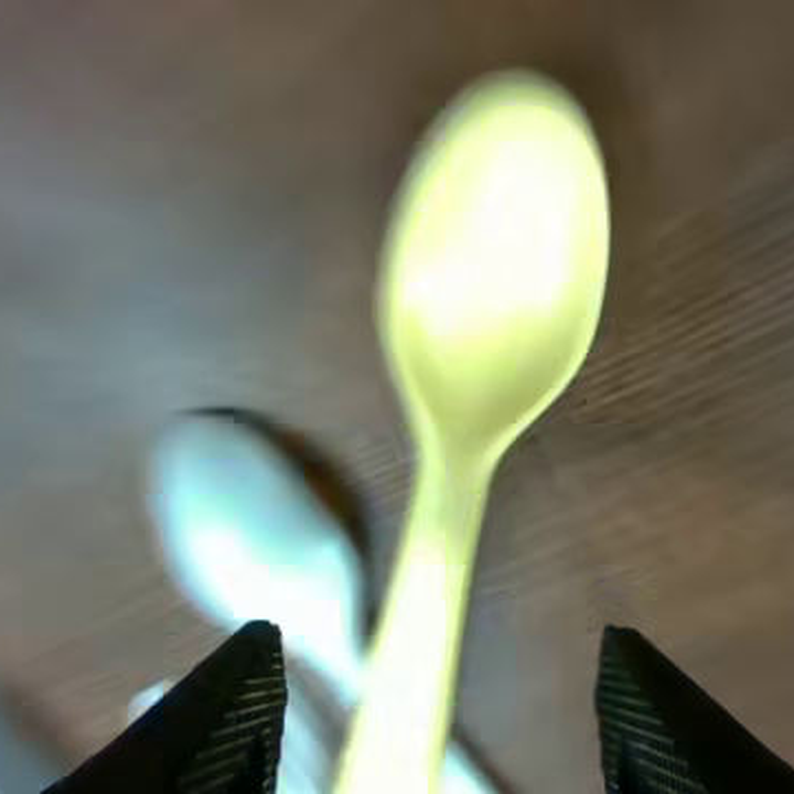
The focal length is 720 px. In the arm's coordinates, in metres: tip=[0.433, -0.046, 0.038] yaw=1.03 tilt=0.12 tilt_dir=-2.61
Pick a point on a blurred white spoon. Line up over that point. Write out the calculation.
Blurred white spoon: pixel (245, 543)
Going straight down, the gripper lands at: (465, 492)
Error right in the picture ~ -0.045 m
Error up in the picture ~ -0.014 m
Picture right, in the arm's axes = (cos(yaw), sin(yaw)) = (cos(1.03), sin(1.03)) = (0.515, 0.857)
Picture up, in the arm's axes = (-sin(yaw), cos(yaw)) = (-0.857, 0.515)
Move = error right * picture right + error up * picture up = -0.045 * (0.515, 0.857) + (-0.014) * (-0.857, 0.515) = (-0.011, -0.046) m
New position = tip + move = (0.433, -0.046) + (-0.011, -0.046) = (0.422, -0.092) m
Distance to move = sqrt((-0.011)**2 + (-0.046)**2) = 0.047 m
Already lined up (within 0.02 m)? 0.047 >= 0.02, so no
